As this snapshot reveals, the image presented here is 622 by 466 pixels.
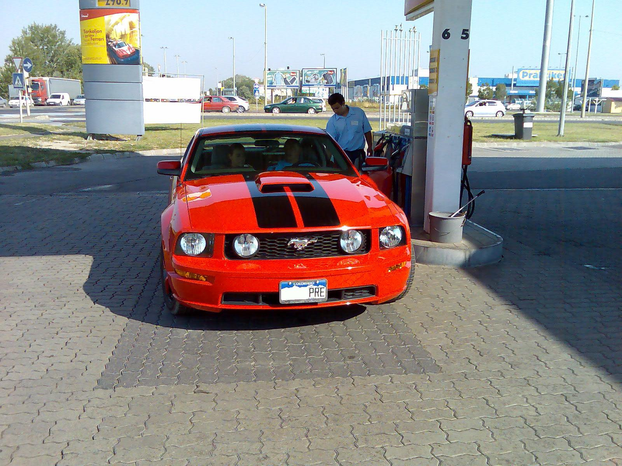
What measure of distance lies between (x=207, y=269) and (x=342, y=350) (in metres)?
1.15

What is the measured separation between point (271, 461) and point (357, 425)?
23.0 inches

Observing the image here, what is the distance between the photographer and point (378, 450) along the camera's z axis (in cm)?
323

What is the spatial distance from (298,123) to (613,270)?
27967 mm

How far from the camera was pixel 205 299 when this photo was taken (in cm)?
464

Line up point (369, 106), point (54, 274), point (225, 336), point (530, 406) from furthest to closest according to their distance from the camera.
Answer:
point (369, 106), point (54, 274), point (225, 336), point (530, 406)

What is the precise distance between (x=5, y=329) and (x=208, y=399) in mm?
2179

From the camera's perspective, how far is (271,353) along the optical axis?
4.52m

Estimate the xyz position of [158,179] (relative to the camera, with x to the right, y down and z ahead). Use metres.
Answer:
(-3.45, -1.22, 14.26)

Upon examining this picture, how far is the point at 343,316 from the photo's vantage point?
17.5ft

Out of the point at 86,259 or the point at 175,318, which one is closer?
the point at 175,318

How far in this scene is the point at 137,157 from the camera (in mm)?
19312

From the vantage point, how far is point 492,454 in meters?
3.18

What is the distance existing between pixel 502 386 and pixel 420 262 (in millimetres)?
3115

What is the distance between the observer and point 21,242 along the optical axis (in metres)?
7.89

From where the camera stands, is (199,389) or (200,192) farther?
(200,192)

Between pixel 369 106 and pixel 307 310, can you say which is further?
pixel 369 106

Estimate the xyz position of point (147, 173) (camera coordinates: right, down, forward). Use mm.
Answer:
(-3994, -1458, 15359)

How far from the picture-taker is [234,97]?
50.9 m

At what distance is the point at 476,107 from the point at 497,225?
45742 mm

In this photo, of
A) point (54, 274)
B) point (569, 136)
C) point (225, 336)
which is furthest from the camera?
point (569, 136)

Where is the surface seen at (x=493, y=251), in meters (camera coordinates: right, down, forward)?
(2.03, 0.21, 6.99)

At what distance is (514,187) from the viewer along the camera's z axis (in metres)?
13.0
